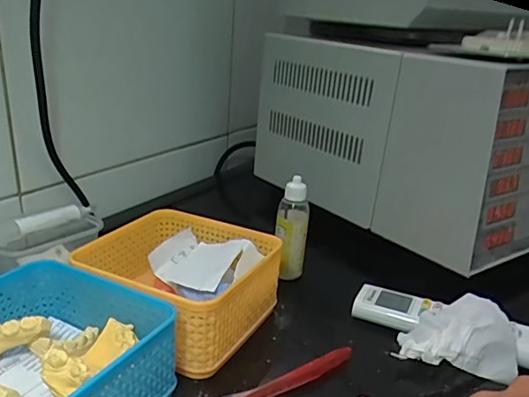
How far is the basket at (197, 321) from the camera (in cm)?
42.0
